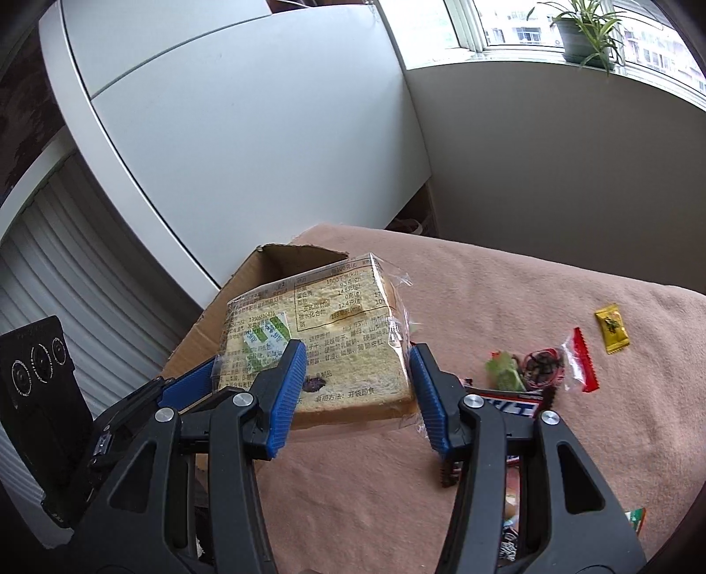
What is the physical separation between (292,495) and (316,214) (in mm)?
423

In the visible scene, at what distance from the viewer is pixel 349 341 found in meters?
0.11

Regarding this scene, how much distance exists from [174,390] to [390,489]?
0.17 metres

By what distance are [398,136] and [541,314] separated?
52.6 centimetres

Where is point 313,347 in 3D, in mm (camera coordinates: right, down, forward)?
(-18, 30, 116)

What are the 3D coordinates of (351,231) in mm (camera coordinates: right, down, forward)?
(-4, -74, 419)

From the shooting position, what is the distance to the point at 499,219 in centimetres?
67.8

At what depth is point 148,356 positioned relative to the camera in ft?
1.32

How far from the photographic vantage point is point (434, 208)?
0.81 metres

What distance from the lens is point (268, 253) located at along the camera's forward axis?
366 millimetres

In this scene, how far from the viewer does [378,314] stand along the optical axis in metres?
0.12

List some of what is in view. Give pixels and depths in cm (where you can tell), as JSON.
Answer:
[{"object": "green sweet", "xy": [503, 375], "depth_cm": 17.7}, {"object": "pink cloth", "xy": [530, 309], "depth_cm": 22.1}, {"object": "red-edged wrapper", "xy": [556, 362], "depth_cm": 15.3}, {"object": "yellow sweet", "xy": [613, 329]}]

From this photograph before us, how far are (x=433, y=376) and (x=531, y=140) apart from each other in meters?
0.63

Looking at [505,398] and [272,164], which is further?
[272,164]

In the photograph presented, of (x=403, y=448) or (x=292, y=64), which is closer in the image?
(x=403, y=448)

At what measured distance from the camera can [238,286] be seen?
0.34 m

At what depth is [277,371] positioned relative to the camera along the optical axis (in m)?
0.09
